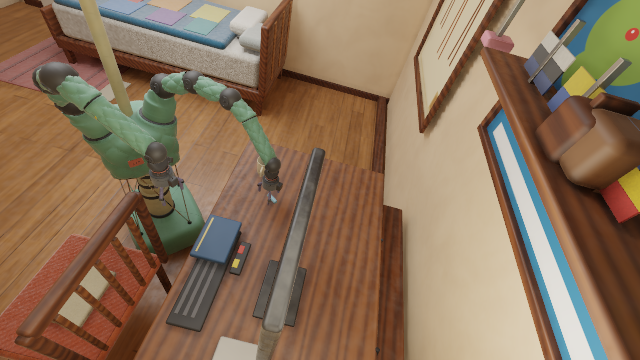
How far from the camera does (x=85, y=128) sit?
4.219ft

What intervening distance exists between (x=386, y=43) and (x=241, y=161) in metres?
2.42

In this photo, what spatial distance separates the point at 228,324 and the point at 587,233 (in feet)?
3.85

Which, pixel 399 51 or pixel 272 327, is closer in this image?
pixel 272 327

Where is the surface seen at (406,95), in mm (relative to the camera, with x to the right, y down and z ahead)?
(865, -845, 2965)

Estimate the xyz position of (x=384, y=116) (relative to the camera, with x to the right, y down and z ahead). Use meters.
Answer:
(0.762, -0.750, 3.504)

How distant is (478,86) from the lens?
4.968ft

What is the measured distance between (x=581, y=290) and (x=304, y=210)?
0.61 meters

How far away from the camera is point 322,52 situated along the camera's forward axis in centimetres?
350.6

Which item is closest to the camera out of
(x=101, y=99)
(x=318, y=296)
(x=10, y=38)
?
(x=101, y=99)

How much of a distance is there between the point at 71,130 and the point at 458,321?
3.20 meters

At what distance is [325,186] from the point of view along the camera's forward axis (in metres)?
1.75

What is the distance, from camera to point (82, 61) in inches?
124.79

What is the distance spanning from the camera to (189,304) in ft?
3.88

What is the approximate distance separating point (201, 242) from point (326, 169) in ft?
2.77

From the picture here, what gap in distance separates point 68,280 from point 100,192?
65.86 inches

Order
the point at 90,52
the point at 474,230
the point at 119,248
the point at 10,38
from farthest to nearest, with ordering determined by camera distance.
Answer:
1. the point at 10,38
2. the point at 90,52
3. the point at 474,230
4. the point at 119,248

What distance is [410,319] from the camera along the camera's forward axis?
5.160 ft

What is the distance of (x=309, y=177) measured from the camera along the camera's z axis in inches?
37.65

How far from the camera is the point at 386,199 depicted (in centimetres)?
267.1

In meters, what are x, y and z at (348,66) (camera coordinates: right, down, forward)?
(0.344, -1.369, 3.575)

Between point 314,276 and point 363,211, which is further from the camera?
point 363,211
